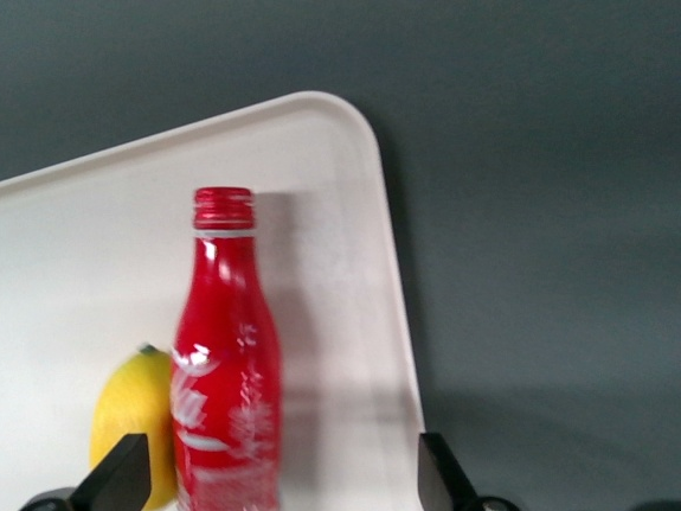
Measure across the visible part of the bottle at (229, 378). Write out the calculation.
Physical span ≈ 4.8 cm
Edge pixels: (172, 378), (281, 378)
Span in pixels = 281 - 172 = 109 px
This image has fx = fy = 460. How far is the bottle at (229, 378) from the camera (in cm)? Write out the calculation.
Distance = focal length * physical span / span in pixels = 460 * 4.8 / 109 = 20.3 cm
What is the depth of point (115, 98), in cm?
26.0
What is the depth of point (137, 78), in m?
0.256
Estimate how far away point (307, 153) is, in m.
0.234
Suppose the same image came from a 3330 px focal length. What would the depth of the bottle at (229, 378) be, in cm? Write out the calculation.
Distance = focal length * physical span / span in pixels = 3330 * 4.8 / 109 = 146.6 cm
